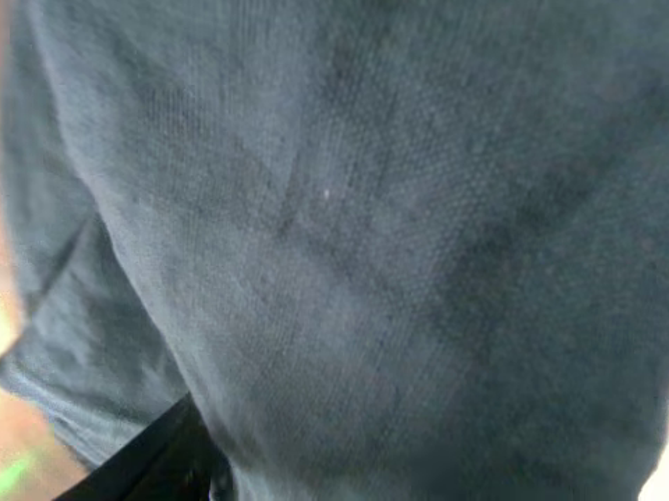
Q: Depth estimate for the cloth at (406, 209), please. Tell me briefly.
A: It's about 4.1 inches away.
Q: From where the camera sits, does the surface at (409, 292) lie nearer than the surface at (120, 459)?
A: No
Q: Tell me if the surface at (455, 372) is nearer to the camera than 7.5 inches.
A: Yes
Q: Distance from the surface at (455, 372) to the cloth at (406, 209)? Tell me briefly.
A: Looks like 1.5 inches.
Q: Estimate, in the real 3D scene, the distance from the surface at (368, 238) to the surface at (120, 459). Tell me briefly.
A: approx 2.6 inches
Q: Estimate the camera's range to the surface at (356, 372). Tell me briefly.
A: I'd say 4.1 inches.
Q: Need depth of the surface at (661, 60) from the camera. Tell me briefly.
A: Its depth is about 3.7 inches.
Q: How far from the camera would you say the surface at (368, 238) is? Tell me briefly.
A: I'd estimate 4.2 inches.
